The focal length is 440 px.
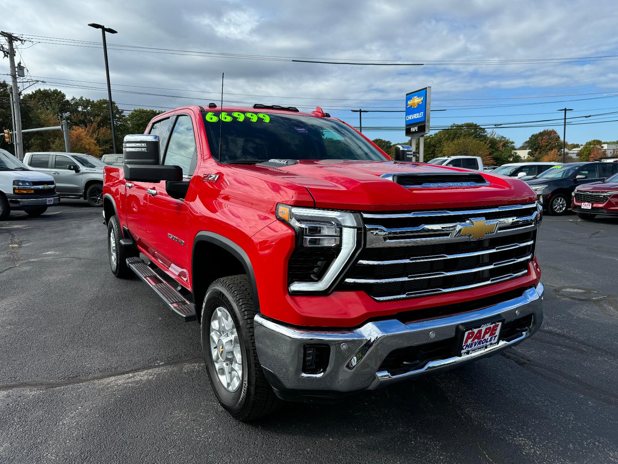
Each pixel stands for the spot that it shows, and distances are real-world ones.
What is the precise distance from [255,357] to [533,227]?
1.88 metres

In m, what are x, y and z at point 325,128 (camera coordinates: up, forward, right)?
(0.94, 4.03, 0.15)

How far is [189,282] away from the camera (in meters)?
3.29

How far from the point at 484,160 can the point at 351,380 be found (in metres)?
84.3

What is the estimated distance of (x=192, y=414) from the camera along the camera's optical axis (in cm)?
270

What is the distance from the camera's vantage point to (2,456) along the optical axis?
2321 millimetres

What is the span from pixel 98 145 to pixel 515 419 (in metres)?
82.5

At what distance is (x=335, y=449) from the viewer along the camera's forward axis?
2.38 m

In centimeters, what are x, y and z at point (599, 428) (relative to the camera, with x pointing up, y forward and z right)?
(-115, 256, 170)

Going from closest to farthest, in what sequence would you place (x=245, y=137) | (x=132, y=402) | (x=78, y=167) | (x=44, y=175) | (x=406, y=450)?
(x=406, y=450), (x=132, y=402), (x=245, y=137), (x=44, y=175), (x=78, y=167)

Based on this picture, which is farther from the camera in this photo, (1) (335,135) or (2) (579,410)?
(1) (335,135)

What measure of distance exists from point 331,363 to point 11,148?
65.7m

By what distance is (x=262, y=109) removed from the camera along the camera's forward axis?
410 centimetres

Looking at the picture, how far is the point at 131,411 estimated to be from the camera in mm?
2745

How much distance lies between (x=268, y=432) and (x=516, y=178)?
2.26 m

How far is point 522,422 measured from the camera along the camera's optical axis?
8.64 ft

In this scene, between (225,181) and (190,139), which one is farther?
(190,139)

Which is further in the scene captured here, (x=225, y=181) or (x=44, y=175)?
(x=44, y=175)

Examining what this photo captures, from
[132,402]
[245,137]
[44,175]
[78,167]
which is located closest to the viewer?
[132,402]

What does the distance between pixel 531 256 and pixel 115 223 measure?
4.76 m

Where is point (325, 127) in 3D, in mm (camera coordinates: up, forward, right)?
(962, 4067, 148)

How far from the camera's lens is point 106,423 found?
2620 millimetres

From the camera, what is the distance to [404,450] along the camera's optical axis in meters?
2.37
